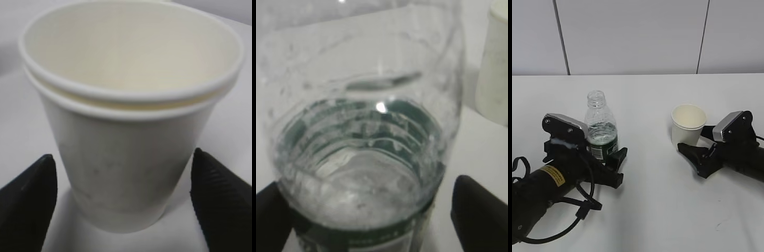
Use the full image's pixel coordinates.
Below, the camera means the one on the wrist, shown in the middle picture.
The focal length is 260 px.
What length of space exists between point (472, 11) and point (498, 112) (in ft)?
1.053

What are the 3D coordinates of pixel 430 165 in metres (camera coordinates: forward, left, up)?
(0.184, -0.034, -0.027)

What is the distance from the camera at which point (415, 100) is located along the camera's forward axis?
0.804 ft

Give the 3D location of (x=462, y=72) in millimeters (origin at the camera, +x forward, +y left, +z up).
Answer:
(290, -90, 60)

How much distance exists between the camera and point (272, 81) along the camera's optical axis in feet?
0.871

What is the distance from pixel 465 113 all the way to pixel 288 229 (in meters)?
0.181

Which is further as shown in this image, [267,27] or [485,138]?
[267,27]

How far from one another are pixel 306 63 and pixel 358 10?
7.91 inches

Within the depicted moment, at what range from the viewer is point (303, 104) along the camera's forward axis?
236 millimetres

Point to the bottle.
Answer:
(362, 132)

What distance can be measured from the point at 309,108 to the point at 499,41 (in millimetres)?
159

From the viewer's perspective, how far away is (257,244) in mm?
73

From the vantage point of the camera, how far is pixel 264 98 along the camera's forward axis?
0.242m

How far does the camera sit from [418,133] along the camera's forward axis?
0.679 ft

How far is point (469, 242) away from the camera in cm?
9.3

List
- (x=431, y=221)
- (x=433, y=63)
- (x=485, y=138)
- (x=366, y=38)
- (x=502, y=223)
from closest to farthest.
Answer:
(x=502, y=223) < (x=431, y=221) < (x=485, y=138) < (x=433, y=63) < (x=366, y=38)

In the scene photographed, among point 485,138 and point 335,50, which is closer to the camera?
point 485,138

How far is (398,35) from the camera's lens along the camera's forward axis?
372mm
